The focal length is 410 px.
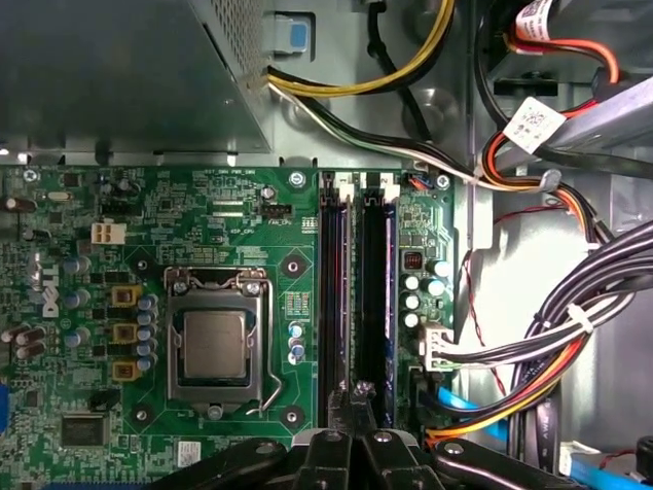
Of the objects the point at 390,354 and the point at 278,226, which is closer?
the point at 390,354

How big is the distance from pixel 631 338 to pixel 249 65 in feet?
0.789

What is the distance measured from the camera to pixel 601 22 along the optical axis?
15.4 centimetres

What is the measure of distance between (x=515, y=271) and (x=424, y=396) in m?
0.089

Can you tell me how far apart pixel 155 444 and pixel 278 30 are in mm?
222

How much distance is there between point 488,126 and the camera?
8.33 inches

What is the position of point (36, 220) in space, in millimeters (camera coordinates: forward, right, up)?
(202, -146, 12)

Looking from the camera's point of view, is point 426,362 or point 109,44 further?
point 426,362

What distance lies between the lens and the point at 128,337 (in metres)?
0.196

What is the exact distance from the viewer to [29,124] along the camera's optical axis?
164mm

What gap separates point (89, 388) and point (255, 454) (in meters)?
0.151

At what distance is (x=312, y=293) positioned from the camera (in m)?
0.203

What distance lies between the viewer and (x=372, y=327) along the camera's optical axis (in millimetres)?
197

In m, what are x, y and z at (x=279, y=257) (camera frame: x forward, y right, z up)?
(0.204, -0.024, -0.006)

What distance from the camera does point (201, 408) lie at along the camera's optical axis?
20.0 centimetres

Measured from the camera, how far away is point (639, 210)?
16.0cm

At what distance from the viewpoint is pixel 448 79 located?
0.709ft

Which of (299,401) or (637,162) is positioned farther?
(299,401)

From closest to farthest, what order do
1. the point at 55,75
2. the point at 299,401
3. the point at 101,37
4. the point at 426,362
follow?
the point at 101,37
the point at 55,75
the point at 426,362
the point at 299,401

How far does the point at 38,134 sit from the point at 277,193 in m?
0.109

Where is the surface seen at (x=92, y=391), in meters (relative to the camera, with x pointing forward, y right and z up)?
(0.202, -0.118, -0.074)

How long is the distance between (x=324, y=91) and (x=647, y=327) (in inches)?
8.50

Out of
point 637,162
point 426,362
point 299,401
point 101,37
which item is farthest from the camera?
point 299,401
